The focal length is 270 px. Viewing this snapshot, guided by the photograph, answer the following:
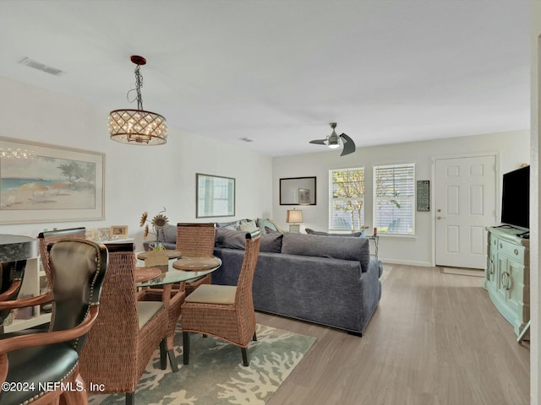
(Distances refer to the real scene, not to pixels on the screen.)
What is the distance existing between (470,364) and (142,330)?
2380 mm

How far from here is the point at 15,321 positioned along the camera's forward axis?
98.1 inches

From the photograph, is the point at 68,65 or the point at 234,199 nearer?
the point at 68,65

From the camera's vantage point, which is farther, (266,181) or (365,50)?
(266,181)

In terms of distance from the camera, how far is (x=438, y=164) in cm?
527

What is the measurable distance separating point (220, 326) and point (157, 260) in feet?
2.41

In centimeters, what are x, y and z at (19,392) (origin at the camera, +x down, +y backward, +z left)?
(59, -85, 78)

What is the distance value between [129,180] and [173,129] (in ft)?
3.90

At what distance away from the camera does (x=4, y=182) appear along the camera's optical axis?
8.96 ft

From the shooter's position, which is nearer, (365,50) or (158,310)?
(158,310)

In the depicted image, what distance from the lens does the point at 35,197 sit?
9.64ft

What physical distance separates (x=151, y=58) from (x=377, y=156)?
4.79 metres

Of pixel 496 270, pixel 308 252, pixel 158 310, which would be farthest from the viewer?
pixel 496 270

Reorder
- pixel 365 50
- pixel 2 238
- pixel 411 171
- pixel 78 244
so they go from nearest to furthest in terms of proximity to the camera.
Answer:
pixel 2 238
pixel 78 244
pixel 365 50
pixel 411 171

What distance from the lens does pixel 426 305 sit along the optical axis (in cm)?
333

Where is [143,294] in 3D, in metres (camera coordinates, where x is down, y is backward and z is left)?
(0.86, -2.56, 1.19)

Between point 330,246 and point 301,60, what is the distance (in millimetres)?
1766

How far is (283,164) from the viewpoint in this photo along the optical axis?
705cm

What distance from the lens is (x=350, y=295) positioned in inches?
101

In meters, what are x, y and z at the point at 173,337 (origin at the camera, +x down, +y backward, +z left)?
(1.20, -2.43, 0.86)

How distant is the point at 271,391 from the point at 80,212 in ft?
9.77

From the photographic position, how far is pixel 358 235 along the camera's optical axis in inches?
139

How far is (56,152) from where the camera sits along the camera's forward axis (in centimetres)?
309
